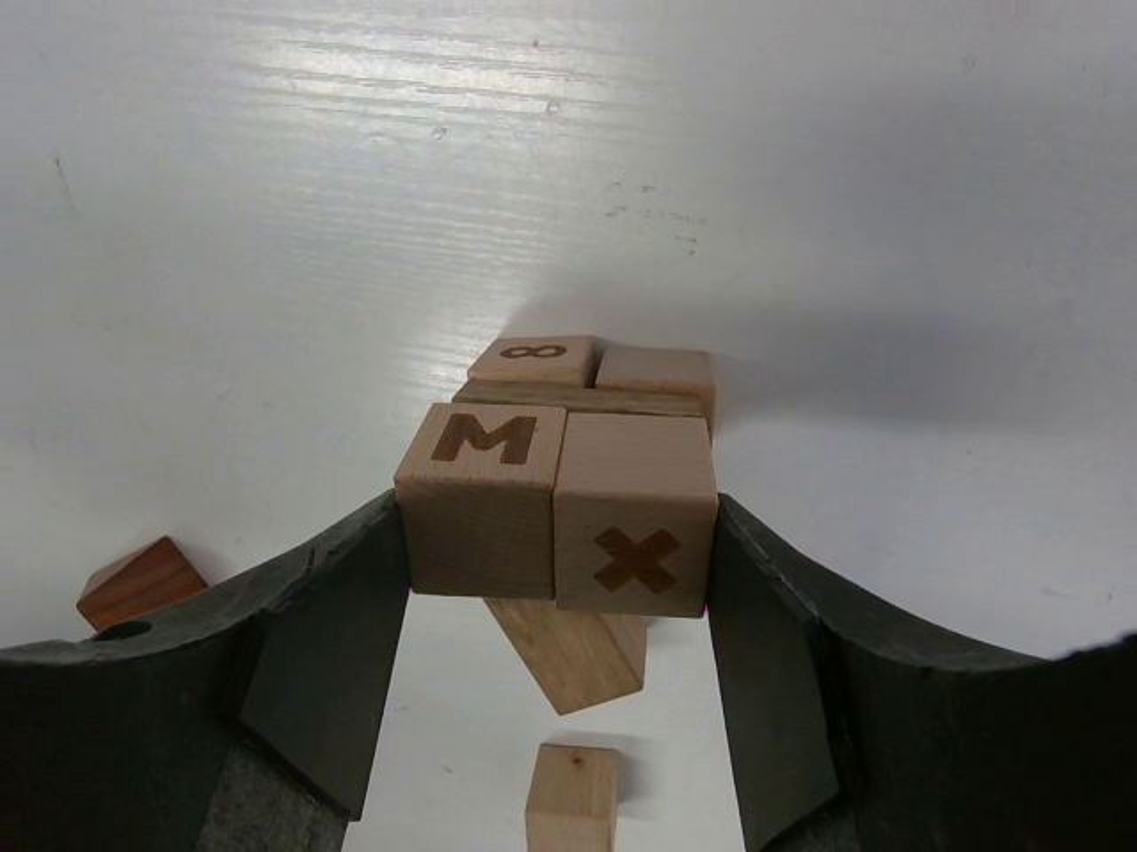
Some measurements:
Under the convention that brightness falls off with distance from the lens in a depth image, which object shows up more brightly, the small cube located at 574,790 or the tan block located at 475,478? the tan block
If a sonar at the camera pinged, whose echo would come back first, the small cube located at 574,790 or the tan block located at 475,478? the tan block
